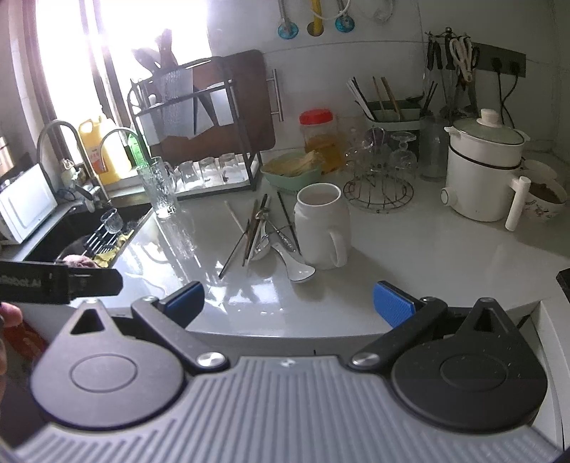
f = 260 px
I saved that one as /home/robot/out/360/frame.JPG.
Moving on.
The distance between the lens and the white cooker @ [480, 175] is 38.2 cm.
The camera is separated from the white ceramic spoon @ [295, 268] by 42.5 cm.
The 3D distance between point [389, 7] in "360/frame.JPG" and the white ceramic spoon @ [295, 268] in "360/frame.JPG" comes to 69.5 cm.
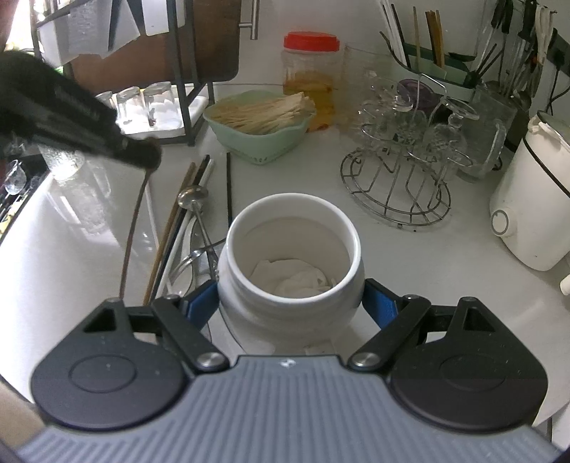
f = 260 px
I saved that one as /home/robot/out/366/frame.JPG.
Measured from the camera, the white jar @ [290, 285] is 14.4 cm away.
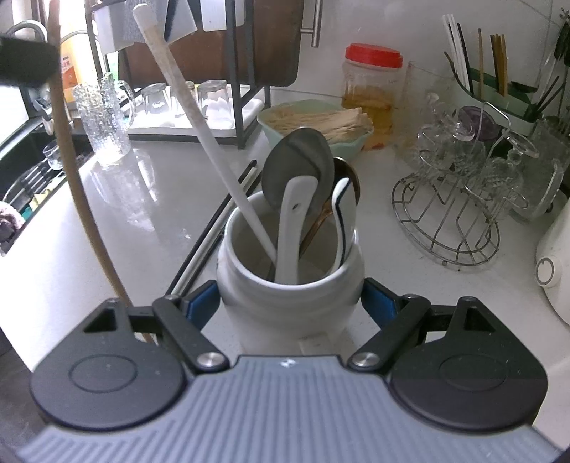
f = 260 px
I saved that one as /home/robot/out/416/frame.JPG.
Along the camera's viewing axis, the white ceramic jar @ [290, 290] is 9.7 cm out.
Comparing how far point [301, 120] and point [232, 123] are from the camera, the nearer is point [301, 120].
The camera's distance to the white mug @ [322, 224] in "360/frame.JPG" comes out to 36.8 cm.
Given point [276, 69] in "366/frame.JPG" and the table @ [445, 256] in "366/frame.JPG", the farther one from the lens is point [276, 69] in "366/frame.JPG".
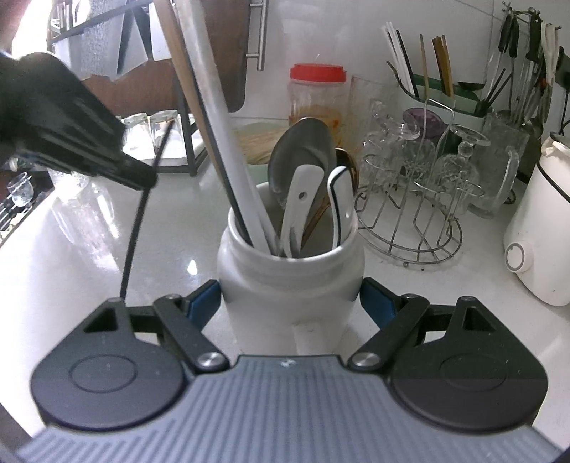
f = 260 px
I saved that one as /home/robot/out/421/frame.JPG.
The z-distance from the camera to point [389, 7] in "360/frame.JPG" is 49.1 cm.
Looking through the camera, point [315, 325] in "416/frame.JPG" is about 10.5 cm away.
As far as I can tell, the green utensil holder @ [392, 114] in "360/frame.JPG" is 61.1 cm from the camera.
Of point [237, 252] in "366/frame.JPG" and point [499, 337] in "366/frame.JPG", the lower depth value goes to point [499, 337] in "366/frame.JPG".
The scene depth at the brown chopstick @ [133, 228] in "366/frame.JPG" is 27.6 cm.
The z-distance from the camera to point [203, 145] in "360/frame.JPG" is 70.4 cm.
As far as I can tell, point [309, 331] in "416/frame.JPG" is 10.6 cm from the camera.
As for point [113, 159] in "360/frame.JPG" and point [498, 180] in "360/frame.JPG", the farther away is point [113, 159] in "360/frame.JPG".
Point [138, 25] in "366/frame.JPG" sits 25.5 cm from the camera.
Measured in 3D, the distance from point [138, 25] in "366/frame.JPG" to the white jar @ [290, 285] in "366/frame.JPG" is 39.8 cm.
